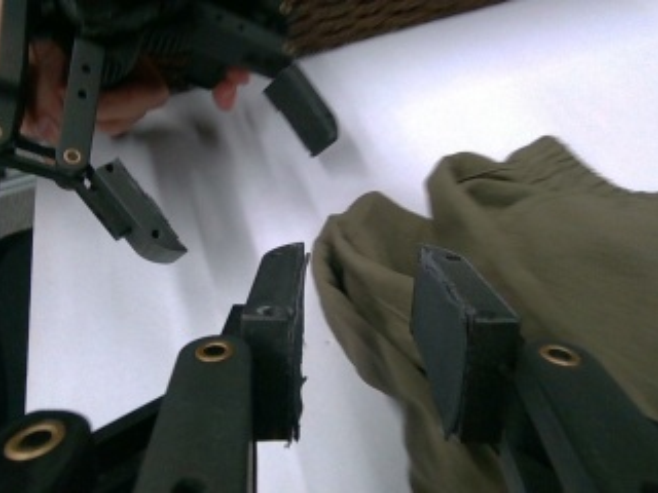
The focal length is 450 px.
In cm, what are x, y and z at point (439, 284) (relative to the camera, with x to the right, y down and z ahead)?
(2.1, 0.7, 8.5)

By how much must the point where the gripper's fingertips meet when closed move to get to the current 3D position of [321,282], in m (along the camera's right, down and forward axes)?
(-0.009, 0.009, 0.084)

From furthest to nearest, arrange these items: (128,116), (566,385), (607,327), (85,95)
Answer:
(128,116) > (607,327) > (85,95) > (566,385)

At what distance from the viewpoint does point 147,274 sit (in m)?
0.222

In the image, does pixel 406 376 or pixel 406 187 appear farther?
pixel 406 187

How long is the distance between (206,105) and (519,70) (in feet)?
0.664

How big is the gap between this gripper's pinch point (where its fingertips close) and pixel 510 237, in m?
0.120

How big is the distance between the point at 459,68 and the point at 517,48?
0.044m

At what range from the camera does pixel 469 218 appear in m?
0.203

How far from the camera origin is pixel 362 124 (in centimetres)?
27.1

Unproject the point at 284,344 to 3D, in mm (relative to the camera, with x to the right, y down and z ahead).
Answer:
(-7, 16, 72)

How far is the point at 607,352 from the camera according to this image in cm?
17.8

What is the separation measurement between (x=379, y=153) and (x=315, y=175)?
1.54 inches

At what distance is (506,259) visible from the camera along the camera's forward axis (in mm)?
193

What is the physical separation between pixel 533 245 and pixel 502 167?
5.1 cm

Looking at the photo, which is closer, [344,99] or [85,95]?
[85,95]

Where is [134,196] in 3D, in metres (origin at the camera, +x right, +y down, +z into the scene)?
(-0.066, -0.017, 0.151)

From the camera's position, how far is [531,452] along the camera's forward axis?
67mm

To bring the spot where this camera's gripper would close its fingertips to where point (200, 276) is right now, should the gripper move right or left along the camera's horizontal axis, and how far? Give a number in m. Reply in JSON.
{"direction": "left", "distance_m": 0.069}

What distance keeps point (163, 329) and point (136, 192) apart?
3.10 inches

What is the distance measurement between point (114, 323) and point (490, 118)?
234 mm

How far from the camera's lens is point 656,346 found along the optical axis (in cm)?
17.7

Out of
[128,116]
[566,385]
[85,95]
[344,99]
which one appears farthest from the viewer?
[344,99]

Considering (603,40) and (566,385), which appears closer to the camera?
(566,385)

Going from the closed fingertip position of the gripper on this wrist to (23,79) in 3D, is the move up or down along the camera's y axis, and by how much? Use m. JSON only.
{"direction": "up", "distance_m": 0.064}

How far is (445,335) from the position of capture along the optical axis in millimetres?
81

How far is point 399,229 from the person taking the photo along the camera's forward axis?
0.696 ft
